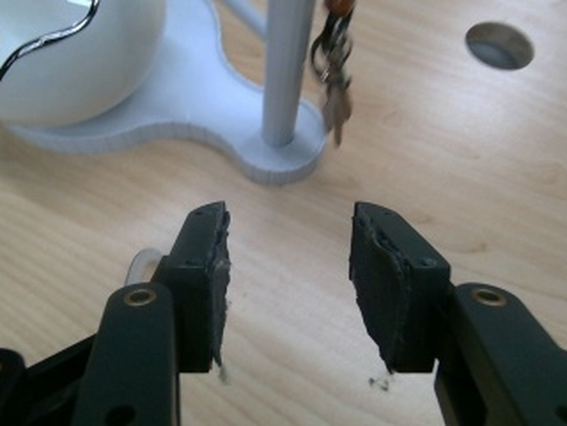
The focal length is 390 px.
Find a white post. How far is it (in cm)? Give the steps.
Position in the image: (284, 102)
Opposite edges: (266, 70), (301, 73)
Size in the image = √((301 - 266)² + (73 - 70)²) = 35 px
Physical size ≈ 1.7 cm
Depth = focal length · physical size / size in the image = 390 · 1.7 / 35 = 18.9 cm
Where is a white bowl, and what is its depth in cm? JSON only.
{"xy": [38, 61], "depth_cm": 16.4}
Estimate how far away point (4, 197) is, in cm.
22.7
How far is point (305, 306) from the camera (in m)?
0.20
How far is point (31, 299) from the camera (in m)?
0.20
